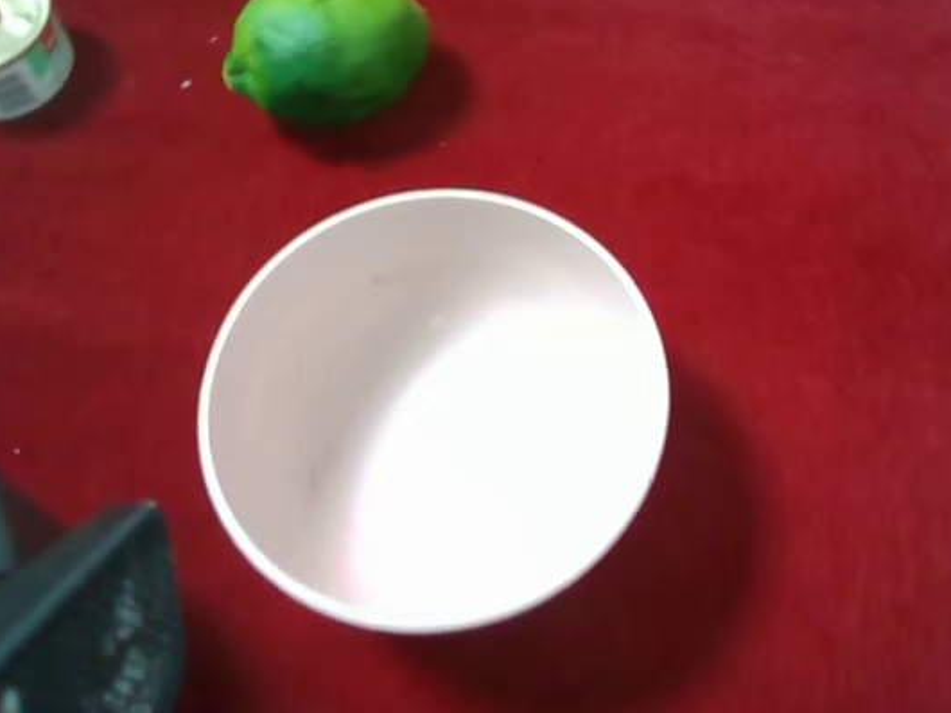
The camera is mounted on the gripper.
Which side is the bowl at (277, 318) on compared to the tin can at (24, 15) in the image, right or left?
right
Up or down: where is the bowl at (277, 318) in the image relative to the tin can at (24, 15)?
down
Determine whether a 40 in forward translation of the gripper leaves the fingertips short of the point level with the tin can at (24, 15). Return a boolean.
false
